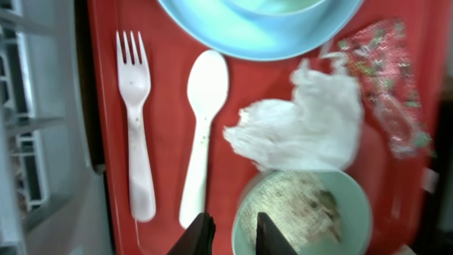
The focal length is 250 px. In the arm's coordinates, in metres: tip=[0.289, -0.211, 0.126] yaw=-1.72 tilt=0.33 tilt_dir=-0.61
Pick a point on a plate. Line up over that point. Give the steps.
Plate: at (257, 30)
Spot straight below the gripper: (212, 151)
Gap right in the picture ≈ 0.037 m
Gap up in the picture ≈ 0.104 m
Picture right, in the arm's axes = (cos(yaw), sin(yaw)) = (cos(-1.72), sin(-1.72)) = (-0.149, -0.989)
Picture up, in the arm's axes = (-sin(yaw), cos(yaw)) = (0.989, -0.149)
Move = gap right × picture right + gap up × picture up = 0.037 × (-0.149, -0.989) + 0.104 × (0.989, -0.149) = (0.097, -0.052) m
Goal = tip + move = (0.289, -0.211) + (0.097, -0.052) = (0.386, -0.263) m
Length of the move = √(0.097² + (-0.052)²) = 0.110 m
Lined up before the move (within 0.02 m)? 0.110 ≥ 0.02, so no
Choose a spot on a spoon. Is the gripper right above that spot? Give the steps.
Spoon: at (200, 130)
Spot straight below the gripper: (212, 151)
Gap right in the picture ≈ -0.010 m
Gap up in the picture ≈ 0.020 m
Picture right, in the arm's axes = (cos(yaw), sin(yaw)) = (cos(-1.72), sin(-1.72)) = (-0.149, -0.989)
Picture up, in the arm's axes = (-sin(yaw), cos(yaw)) = (0.989, -0.149)
Move = gap right × picture right + gap up × picture up = -0.010 × (-0.149, -0.989) + 0.020 × (0.989, -0.149) = (0.021, 0.007) m
Goal = tip + move = (0.289, -0.211) + (0.021, 0.007) = (0.310, -0.204) m
Length of the move = √(0.021² + 0.007²) = 0.022 m
Lined up (within 0.02 m)? 0.022 ≥ 0.02, so no
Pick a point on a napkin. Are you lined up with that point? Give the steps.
Napkin: at (303, 121)
Spot straight below the gripper: (212, 151)
Gap right in the picture ≈ 0.070 m
Gap up in the picture ≈ 0.031 m
Picture right, in the arm's axes = (cos(yaw), sin(yaw)) = (cos(-1.72), sin(-1.72)) = (-0.149, -0.989)
Picture up, in the arm's axes = (-sin(yaw), cos(yaw)) = (0.989, -0.149)
Move = gap right × picture right + gap up × picture up = 0.070 × (-0.149, -0.989) + 0.031 × (0.989, -0.149) = (0.020, -0.074) m
Goal = tip + move = (0.289, -0.211) + (0.020, -0.074) = (0.309, -0.285) m
Length of the move = √(0.020² + (-0.074)²) = 0.077 m
Lined up (within 0.02 m)? 0.077 ≥ 0.02, so no
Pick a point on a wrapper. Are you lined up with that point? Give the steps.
Wrapper: at (387, 84)
Spot straight below the gripper: (212, 151)
Gap right in the picture ≈ 0.165 m
Gap up in the picture ≈ 0.063 m
Picture right, in the arm's axes = (cos(yaw), sin(yaw)) = (cos(-1.72), sin(-1.72)) = (-0.149, -0.989)
Picture up, in the arm's axes = (-sin(yaw), cos(yaw)) = (0.989, -0.149)
Move = gap right × picture right + gap up × picture up = 0.165 × (-0.149, -0.989) + 0.063 × (0.989, -0.149) = (0.038, -0.173) m
Goal = tip + move = (0.289, -0.211) + (0.038, -0.173) = (0.327, -0.384) m
Length of the move = √(0.038² + (-0.173)²) = 0.177 m
Lined up (within 0.02 m)? 0.177 ≥ 0.02, so no
